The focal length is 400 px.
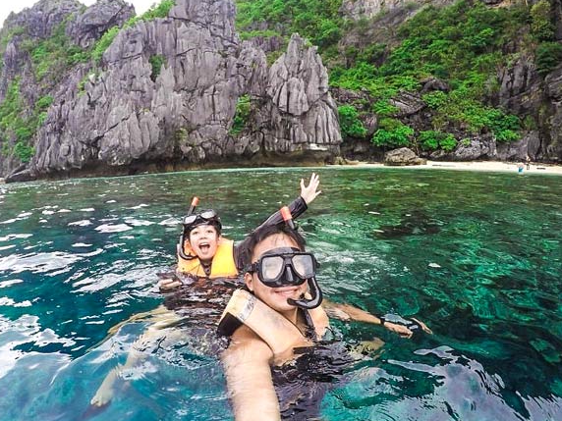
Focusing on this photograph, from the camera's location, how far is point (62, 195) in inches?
742

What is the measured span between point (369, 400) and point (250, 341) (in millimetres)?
866

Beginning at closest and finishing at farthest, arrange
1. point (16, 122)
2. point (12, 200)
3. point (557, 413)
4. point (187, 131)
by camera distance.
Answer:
point (557, 413) < point (12, 200) < point (187, 131) < point (16, 122)

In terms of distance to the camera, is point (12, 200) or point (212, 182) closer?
point (12, 200)

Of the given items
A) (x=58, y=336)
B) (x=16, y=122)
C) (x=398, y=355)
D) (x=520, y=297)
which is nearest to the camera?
(x=398, y=355)

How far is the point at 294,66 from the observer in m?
38.0

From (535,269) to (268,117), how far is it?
113 feet

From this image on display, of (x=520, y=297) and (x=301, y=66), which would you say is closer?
(x=520, y=297)

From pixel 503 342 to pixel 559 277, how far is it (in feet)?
7.94

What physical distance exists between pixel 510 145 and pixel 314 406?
38557 millimetres

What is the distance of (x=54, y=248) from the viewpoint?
7397 mm

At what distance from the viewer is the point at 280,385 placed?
2.40 m

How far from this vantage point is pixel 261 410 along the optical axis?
1.90 meters

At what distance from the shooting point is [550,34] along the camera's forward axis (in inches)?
1450

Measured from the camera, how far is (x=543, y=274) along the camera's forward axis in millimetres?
5155

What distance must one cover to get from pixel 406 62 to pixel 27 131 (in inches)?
1926

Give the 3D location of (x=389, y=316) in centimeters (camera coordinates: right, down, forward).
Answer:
(108, 105, 390)

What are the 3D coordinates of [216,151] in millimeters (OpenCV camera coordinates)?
(-6007, -5516, 37476)

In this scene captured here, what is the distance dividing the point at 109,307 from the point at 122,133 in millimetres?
33383

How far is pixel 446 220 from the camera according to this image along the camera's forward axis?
914 centimetres

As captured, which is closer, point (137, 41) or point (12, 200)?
point (12, 200)

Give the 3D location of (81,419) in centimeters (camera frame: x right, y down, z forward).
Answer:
(-120, 126, 239)

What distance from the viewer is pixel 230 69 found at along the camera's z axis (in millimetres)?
40255
